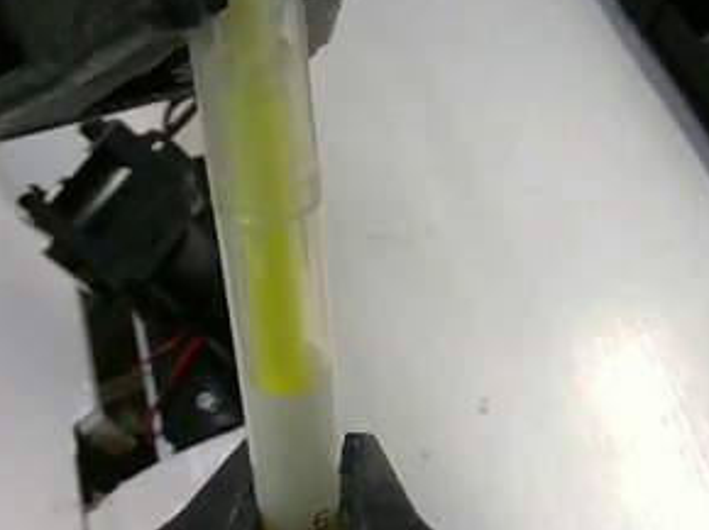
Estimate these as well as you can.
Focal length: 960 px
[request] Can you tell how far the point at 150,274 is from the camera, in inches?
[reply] 19.6 inches
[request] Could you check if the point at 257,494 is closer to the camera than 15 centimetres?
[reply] Yes
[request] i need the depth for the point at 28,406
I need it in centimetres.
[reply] 60.8 centimetres
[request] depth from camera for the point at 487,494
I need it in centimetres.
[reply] 48.1 centimetres
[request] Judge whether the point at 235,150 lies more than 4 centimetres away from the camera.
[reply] Yes
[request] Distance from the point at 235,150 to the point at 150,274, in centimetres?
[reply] 42.4 centimetres
